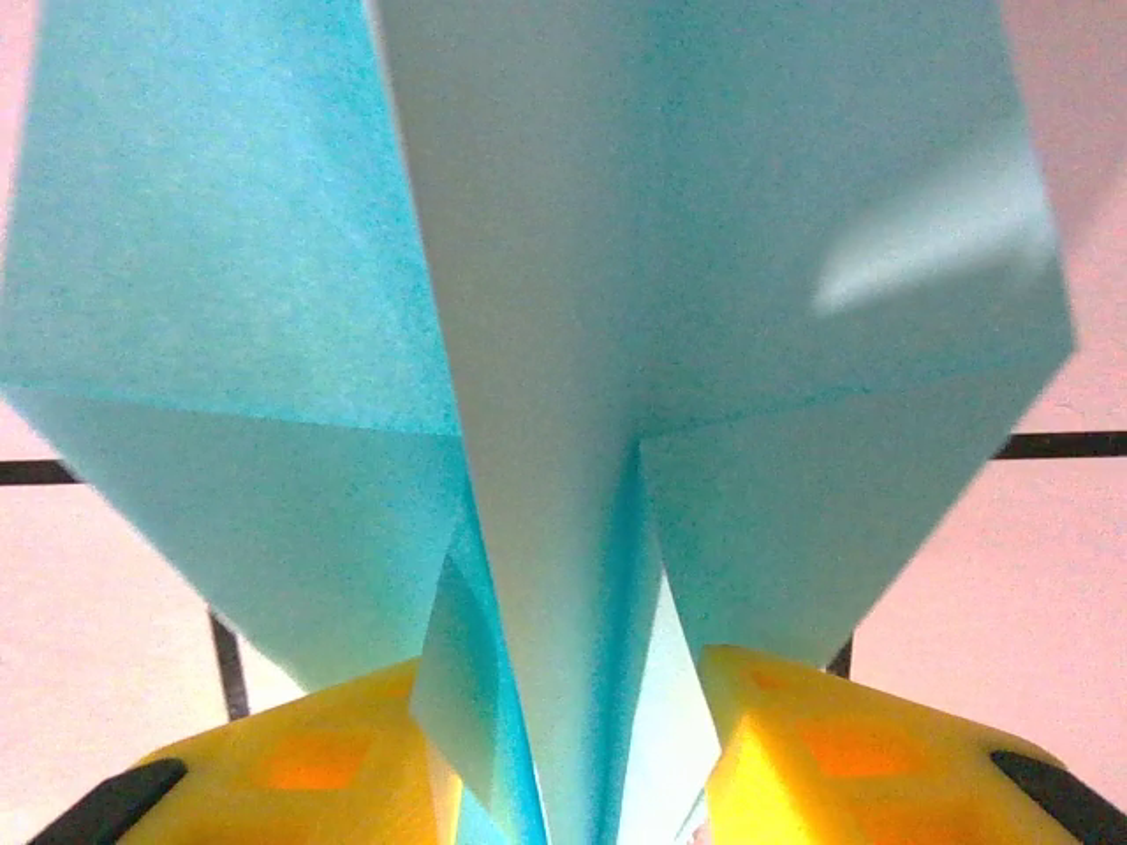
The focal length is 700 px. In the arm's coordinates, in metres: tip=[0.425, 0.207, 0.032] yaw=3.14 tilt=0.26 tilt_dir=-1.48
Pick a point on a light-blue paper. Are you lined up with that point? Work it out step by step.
Light-blue paper: at (742, 282)
Going straight down, the gripper lands at: (580, 621)
Error right in the image ≈ 0.023 m
Error up in the image ≈ 0.053 m
Image right, in the arm's axes = (cos(yaw), sin(yaw)) = (cos(3.14), sin(3.14)) = (-1.000, 0.002)
Image up, in the arm's axes = (-sin(yaw), cos(yaw)) = (-0.002, -1.000)
Move = error right × image right + error up × image up = 0.023 × (-1.000, 0.002) + 0.053 × (-0.002, -1.000) = (-0.023, -0.053) m
Goal = tip + move = (0.425, 0.207) + (-0.023, -0.053) = (0.402, 0.154) m
Length of the move = √((-0.023)² + (-0.053)²) = 0.058 m
Lined up (within 0.02 m)? 0.058 ≥ 0.02, so no
